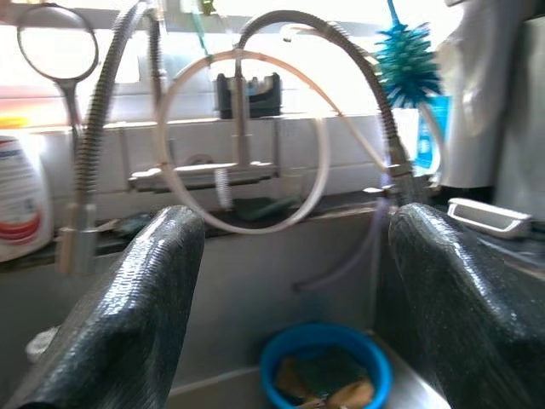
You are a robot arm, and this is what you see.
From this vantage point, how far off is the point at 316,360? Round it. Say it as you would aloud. Forty-eight centimetres.
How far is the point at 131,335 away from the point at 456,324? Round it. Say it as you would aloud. Six centimetres.
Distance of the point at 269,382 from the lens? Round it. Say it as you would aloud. Forty-two centimetres.
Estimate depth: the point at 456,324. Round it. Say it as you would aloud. Seven centimetres.
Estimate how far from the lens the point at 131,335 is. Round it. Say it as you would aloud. Six centimetres.
